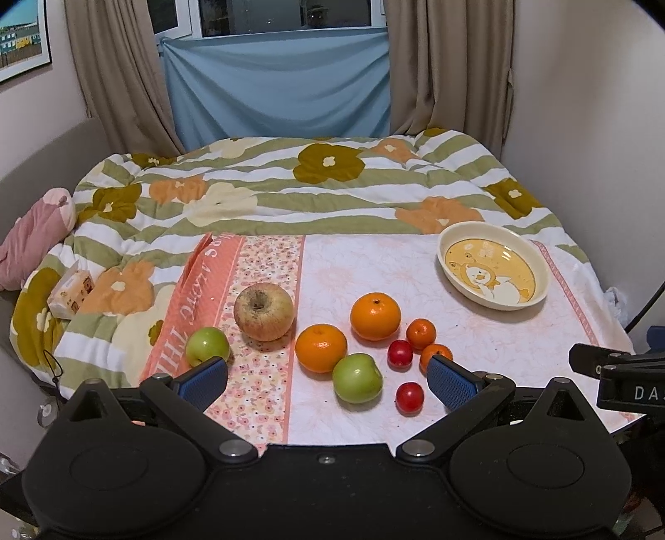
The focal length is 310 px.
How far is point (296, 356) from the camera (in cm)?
37.0
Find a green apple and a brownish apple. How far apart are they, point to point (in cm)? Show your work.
Green apple: pixel (356, 376), depth ≈ 30.1 cm
Brownish apple: pixel (264, 312), depth ≈ 34.9 cm
Gap in the image plane ≈ 11.8 cm
Depth gap = 34.9 − 30.1 = 4.8 cm
Distance = √(gap in the image plane² + depth gap²) = √(11.8² + 4.8²) = 12.7 cm
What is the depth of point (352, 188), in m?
0.969
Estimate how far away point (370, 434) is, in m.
0.298
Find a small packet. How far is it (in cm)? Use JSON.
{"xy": [75, 285], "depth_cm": 62.9}
